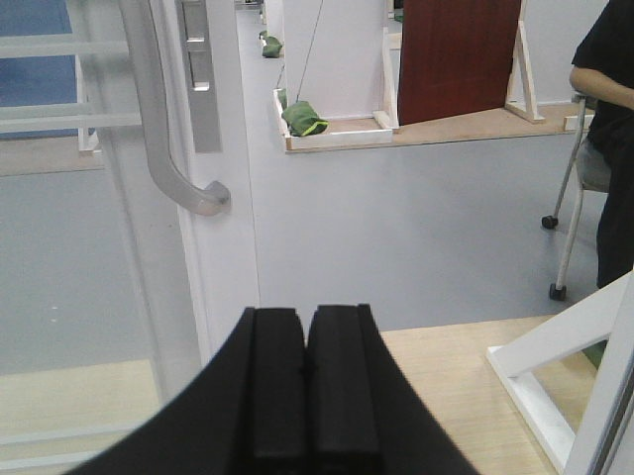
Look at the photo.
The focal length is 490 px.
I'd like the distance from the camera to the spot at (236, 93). I'd say 46.2cm.
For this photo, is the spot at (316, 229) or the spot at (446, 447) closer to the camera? I'd say the spot at (446, 447).
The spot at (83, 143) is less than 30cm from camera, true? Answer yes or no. no
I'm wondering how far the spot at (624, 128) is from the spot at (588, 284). My estimate is 57.4cm.
